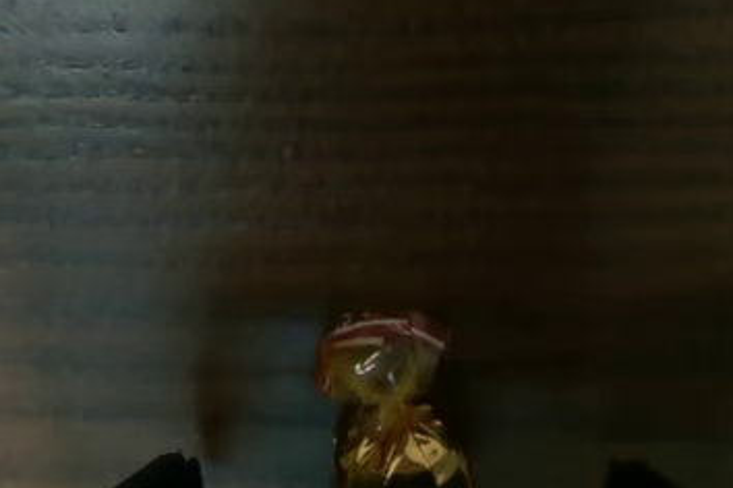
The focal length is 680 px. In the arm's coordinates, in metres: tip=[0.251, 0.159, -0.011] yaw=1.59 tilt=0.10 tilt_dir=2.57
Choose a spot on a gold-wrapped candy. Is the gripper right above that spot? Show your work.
Gold-wrapped candy: pixel (400, 476)
Going straight down, the gripper lands at: (412, 462)
Offset right in the image ≈ -0.002 m
Offset up in the image ≈ 0.003 m
Image right, in the arm's axes = (cos(yaw), sin(yaw)) = (cos(1.59), sin(1.59)) = (-0.019, 1.000)
Image up, in the arm's axes = (-sin(yaw), cos(yaw)) = (-1.000, -0.019)
Move = offset right × image right + offset up × image up = -0.002 × (-0.019, 1.000) + 0.003 × (-1.000, -0.019) = (-0.003, -0.002) m
New position = tip + move = (0.251, 0.159) + (-0.003, -0.002) = (0.248, 0.157) m
Length of the move = √((-0.003)² + (-0.002)²) = 0.004 m
Lined up (within 0.02 m)? 0.004 < 0.02, so yes
